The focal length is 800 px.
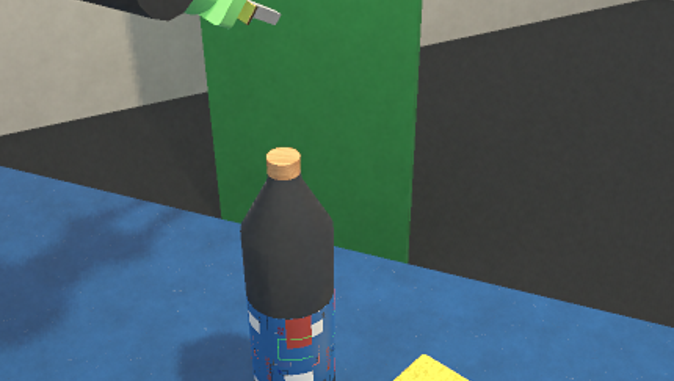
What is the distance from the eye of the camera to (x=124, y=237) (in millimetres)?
1124

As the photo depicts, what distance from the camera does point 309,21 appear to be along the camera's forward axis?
2029 millimetres

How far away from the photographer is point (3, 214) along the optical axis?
3.844 ft

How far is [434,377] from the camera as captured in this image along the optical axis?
873 mm

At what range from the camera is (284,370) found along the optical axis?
0.805 m

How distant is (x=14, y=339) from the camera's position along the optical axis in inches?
37.82

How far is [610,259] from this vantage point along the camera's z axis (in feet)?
7.905

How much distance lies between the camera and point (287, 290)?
29.31 inches
